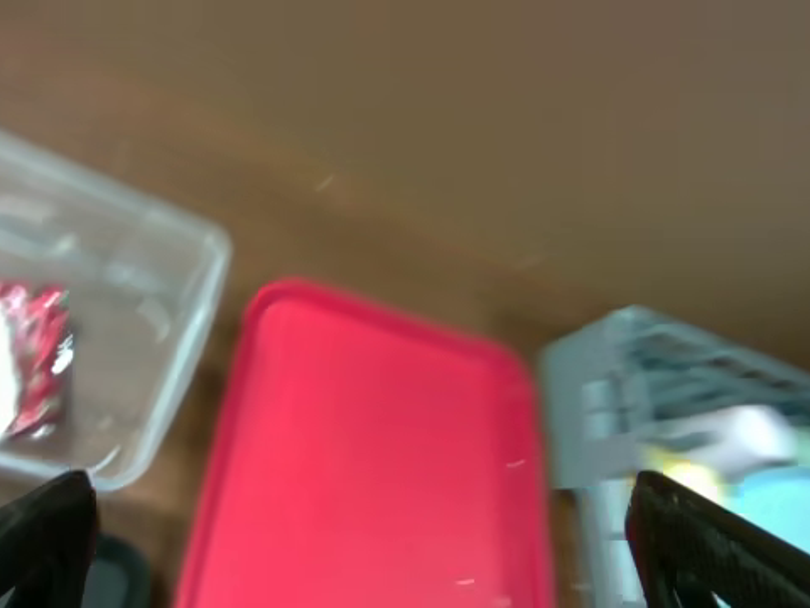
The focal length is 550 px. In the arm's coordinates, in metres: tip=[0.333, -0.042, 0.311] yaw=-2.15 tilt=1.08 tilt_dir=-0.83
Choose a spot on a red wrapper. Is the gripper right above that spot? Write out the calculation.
Red wrapper: pixel (34, 306)
Going straight down, the gripper lands at: (148, 604)
Gap right in the picture ≈ -0.115 m
Gap up in the picture ≈ 0.177 m
Picture right, in the arm's axes = (cos(yaw), sin(yaw)) = (cos(-2.15), sin(-2.15)) = (-0.547, -0.837)
Picture up, in the arm's axes = (-sin(yaw), cos(yaw)) = (0.837, -0.547)
Move = gap right · picture right + gap up · picture up = -0.115 · (-0.547, -0.837) + 0.177 · (0.837, -0.547) = (0.211, -0.001) m
Goal = tip + move = (0.333, -0.042) + (0.211, -0.001) = (0.544, -0.043) m
Distance to move = √(0.211² + (-0.001)²) = 0.211 m
Lined up (within 0.02 m)? 0.211 ≥ 0.02, so no
